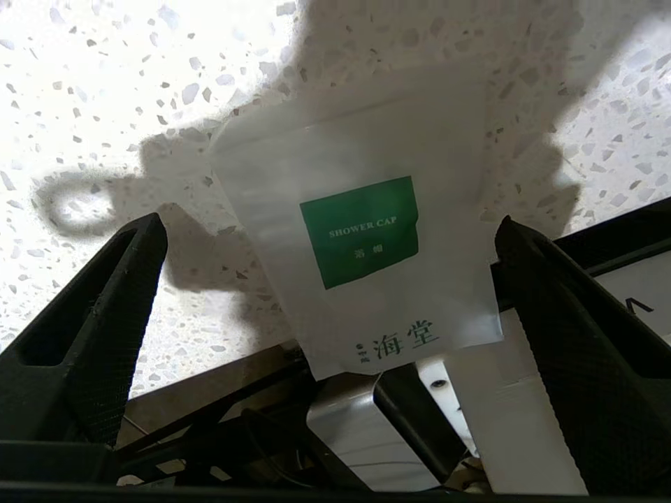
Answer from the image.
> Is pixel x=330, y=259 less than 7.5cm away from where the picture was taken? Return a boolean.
false
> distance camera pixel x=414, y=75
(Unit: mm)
about 116mm
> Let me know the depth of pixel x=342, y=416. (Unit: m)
about 0.316m
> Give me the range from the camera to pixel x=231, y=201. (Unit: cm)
about 13.1cm
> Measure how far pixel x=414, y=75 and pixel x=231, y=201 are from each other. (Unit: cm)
about 6.0cm
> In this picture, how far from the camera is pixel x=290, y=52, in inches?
about 4.4in
